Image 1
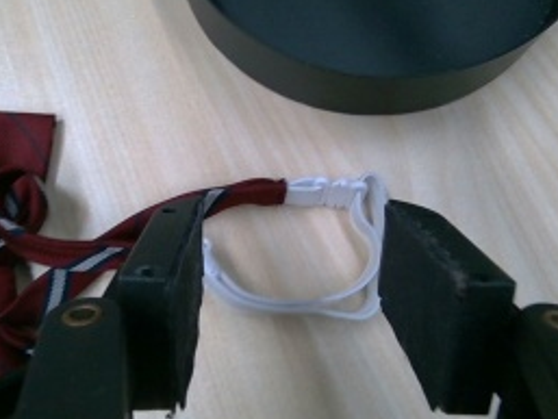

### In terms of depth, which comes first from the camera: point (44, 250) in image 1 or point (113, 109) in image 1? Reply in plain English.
Should be point (44, 250) in image 1.

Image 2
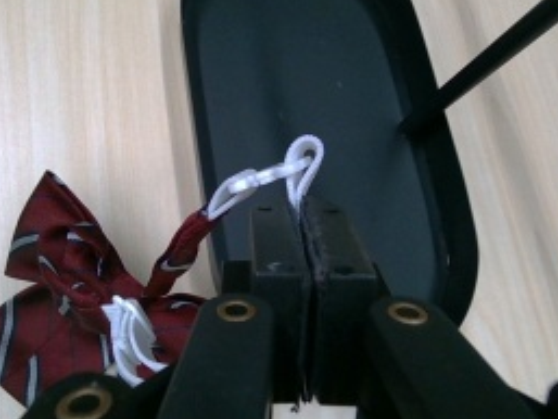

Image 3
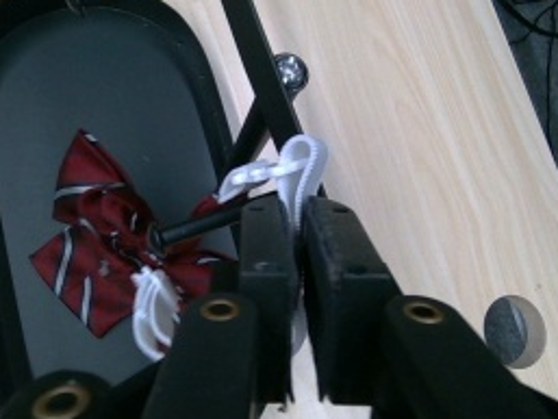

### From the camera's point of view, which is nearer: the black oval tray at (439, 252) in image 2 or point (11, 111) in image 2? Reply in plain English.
Point (11, 111) in image 2 is the nearer one.

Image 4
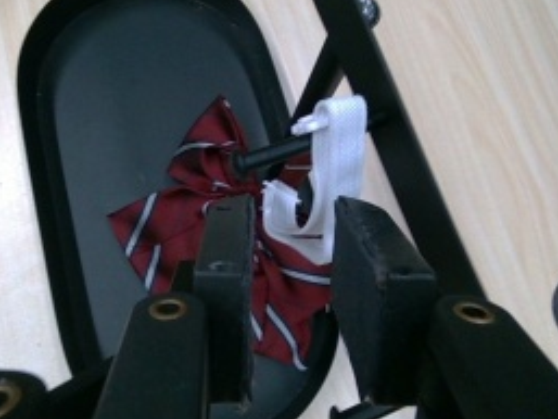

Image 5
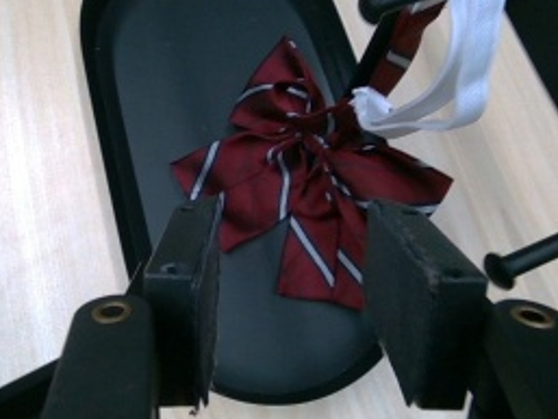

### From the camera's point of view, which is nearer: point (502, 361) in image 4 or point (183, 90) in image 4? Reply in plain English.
It's point (502, 361) in image 4.

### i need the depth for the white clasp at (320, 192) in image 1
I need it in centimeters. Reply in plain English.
Estimated at 16.6 cm.

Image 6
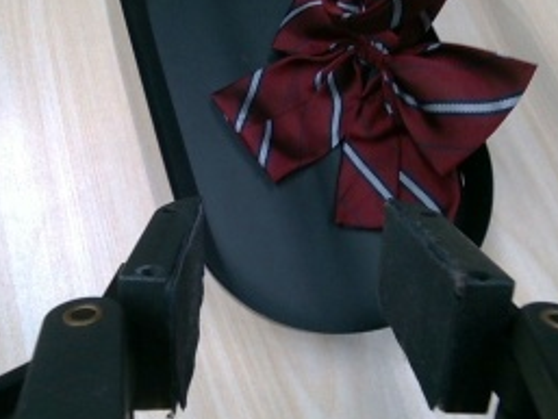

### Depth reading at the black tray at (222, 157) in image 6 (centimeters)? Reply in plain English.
Maybe 25.7 cm.

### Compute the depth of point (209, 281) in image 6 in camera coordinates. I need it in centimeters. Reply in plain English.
24.1 cm.

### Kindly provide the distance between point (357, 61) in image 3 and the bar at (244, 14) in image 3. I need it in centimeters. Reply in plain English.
Roughly 24.5 cm in a straight line.

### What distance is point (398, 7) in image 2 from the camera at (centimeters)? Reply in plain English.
Depth: 32.6 cm.

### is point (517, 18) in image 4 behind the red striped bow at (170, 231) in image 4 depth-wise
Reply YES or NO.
YES

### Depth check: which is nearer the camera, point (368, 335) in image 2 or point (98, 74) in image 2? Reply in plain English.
That would be point (368, 335) in image 2.

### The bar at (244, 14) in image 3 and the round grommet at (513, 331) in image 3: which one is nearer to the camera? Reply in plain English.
The bar is nearer.

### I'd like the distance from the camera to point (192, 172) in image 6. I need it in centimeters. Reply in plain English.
Somewhere near 25.4 cm.

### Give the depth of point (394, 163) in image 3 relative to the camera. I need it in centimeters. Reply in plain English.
Close to 34.4 cm.

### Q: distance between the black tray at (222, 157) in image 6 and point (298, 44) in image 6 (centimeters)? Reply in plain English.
Straight line: 7.5 cm.

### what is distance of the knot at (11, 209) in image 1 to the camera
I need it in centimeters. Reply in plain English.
It's about 15.6 cm away.

